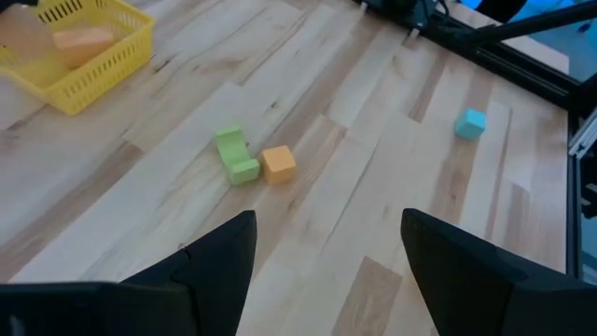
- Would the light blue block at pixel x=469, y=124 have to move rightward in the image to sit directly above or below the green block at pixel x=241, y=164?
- No.
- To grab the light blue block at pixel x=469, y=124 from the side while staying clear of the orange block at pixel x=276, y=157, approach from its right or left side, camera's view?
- Right.
